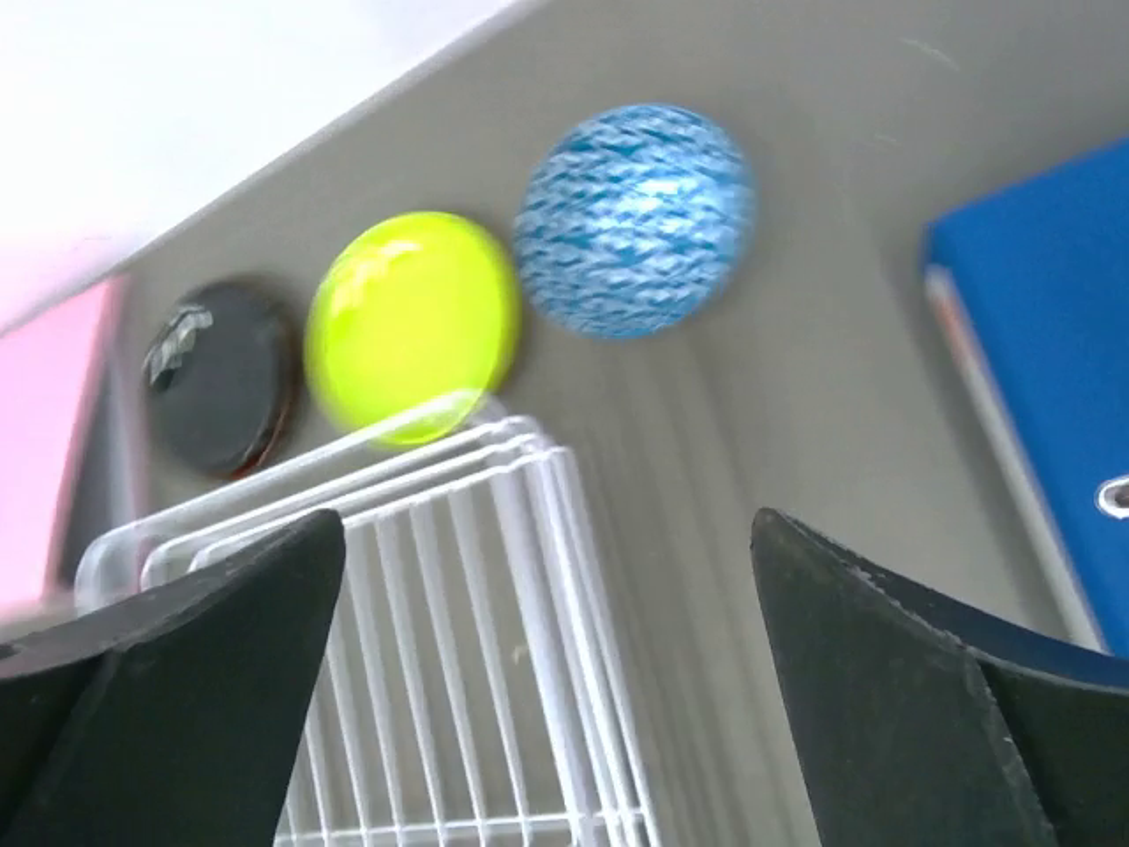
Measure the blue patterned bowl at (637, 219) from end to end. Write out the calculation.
True span ≈ 12.3 cm
Edges: (575, 328), (691, 114)
Apparent span = √((691 − 575)² + (328 − 114)²) = 243 px
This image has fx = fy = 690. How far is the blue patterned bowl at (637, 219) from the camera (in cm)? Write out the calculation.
Distance = focal length × true span ÷ apparent span = 690 × 12.3 ÷ 243 = 34.9 cm
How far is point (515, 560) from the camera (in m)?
0.423
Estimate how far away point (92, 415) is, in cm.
56.5
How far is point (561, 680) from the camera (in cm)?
40.2
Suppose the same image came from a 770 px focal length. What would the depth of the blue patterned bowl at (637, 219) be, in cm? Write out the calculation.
Distance = focal length × true span ÷ apparent span = 770 × 12.3 ÷ 243 = 39.0 cm
